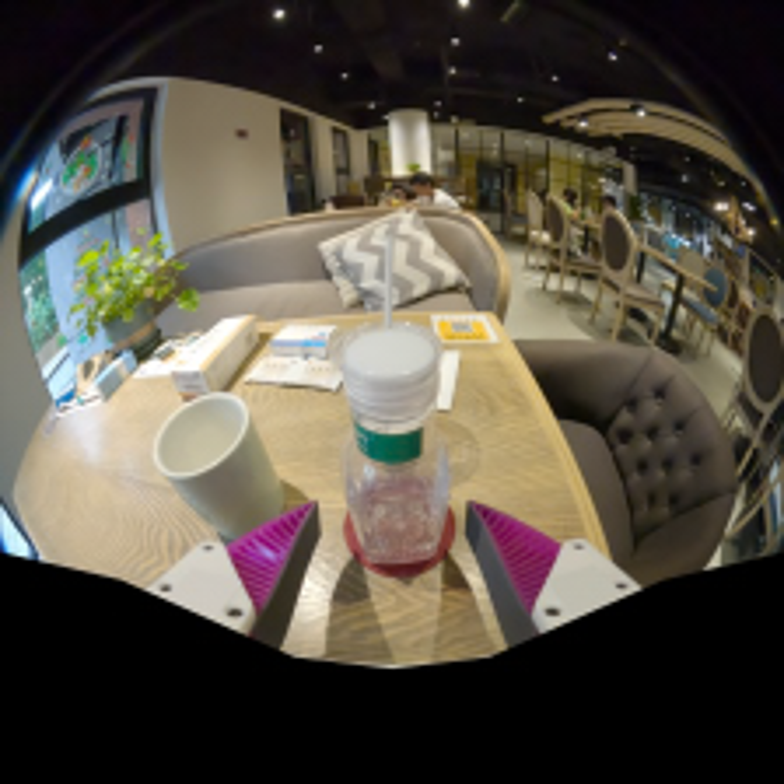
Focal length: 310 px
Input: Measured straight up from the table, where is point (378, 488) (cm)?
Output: It's 10 centimetres up.
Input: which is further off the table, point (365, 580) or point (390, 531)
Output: Point (390, 531) is higher.
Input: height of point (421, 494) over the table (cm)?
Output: It's 10 centimetres up.
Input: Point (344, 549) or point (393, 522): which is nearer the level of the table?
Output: It's point (344, 549).
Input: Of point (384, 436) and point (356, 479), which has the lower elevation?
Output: It's point (356, 479).
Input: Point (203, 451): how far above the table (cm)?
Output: It's 6 centimetres up.
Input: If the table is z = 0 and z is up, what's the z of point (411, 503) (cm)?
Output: Its height is 9 centimetres.
